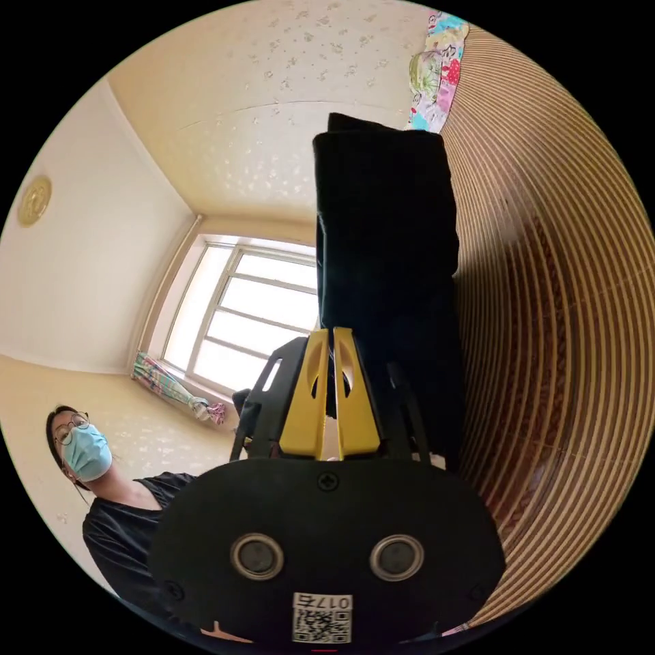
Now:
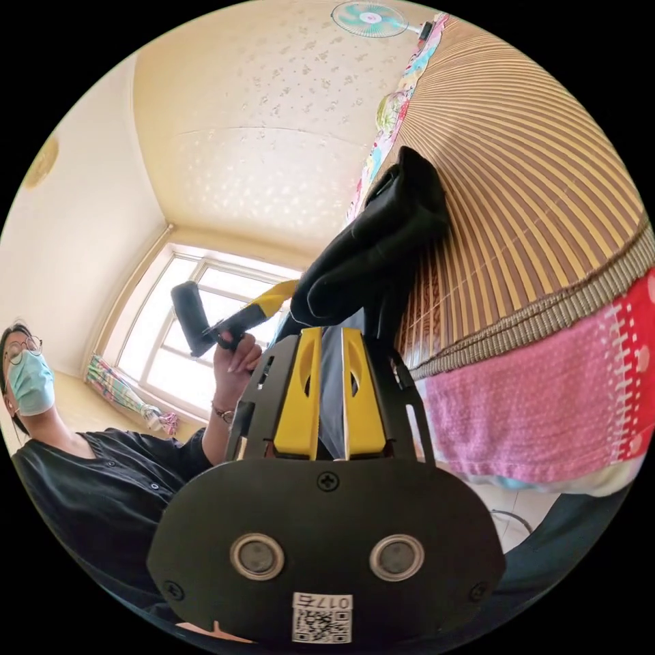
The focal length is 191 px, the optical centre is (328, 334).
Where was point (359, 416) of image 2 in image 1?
moved
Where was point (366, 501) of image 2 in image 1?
on the gripper
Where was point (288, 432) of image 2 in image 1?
moved
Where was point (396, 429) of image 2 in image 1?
on the gripper
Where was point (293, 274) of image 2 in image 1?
hidden
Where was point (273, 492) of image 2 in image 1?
on the gripper
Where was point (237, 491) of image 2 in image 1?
on the gripper
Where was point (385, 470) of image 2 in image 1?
on the gripper
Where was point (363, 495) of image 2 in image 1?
on the gripper
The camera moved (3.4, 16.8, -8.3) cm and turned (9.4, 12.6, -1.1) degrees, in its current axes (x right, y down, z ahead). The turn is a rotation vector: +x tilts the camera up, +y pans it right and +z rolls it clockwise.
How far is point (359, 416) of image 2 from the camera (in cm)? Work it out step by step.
In image 1: it moved, so can't triangulate
Depth by eye ≈ 6.9 cm
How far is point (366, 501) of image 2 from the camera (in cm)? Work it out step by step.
In image 1: it moves with the camera, so can't triangulate
Depth by eye ≈ 3.9 cm
